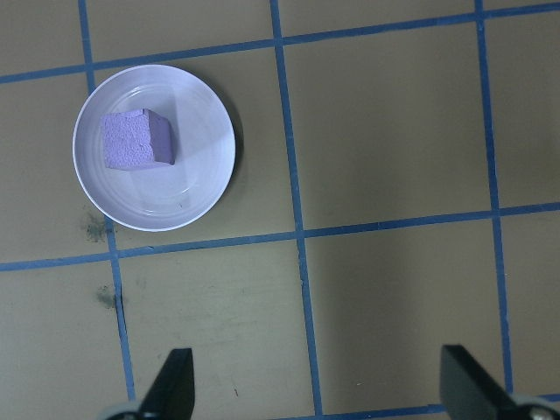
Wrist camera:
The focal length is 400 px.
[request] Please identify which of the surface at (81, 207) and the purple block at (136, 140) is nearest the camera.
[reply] The purple block at (136, 140).
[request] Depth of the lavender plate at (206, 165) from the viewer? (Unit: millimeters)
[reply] About 503 millimeters.
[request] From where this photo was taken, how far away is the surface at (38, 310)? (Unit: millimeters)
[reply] About 529 millimeters.
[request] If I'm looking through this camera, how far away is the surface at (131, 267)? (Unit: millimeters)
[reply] About 520 millimeters.
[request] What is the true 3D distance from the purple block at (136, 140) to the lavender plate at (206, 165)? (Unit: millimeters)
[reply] About 91 millimeters.
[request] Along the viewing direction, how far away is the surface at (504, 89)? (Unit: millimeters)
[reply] About 486 millimeters.
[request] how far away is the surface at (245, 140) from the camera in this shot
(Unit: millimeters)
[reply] About 505 millimeters.
